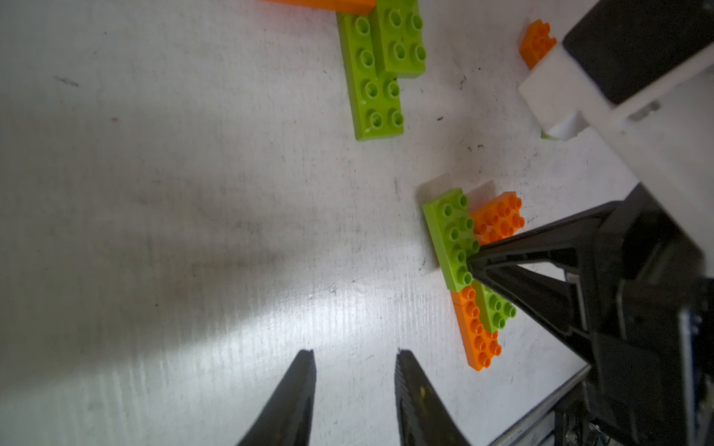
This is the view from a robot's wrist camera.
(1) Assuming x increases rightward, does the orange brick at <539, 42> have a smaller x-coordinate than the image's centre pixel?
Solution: no
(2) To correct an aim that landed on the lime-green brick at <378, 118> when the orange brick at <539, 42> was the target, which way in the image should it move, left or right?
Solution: right
